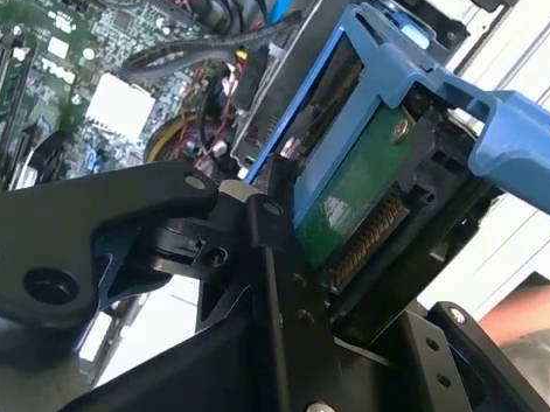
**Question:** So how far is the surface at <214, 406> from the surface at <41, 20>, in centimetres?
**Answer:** approximately 38.3 cm

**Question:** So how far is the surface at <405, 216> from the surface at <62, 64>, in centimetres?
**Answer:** approximately 36.7 cm

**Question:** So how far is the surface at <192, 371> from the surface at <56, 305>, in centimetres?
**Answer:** approximately 2.2 cm

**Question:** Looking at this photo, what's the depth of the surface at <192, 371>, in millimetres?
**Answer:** approximately 71 mm

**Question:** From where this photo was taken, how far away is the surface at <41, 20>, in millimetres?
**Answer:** approximately 364 mm

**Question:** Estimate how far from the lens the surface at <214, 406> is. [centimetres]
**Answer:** approximately 6.8 cm

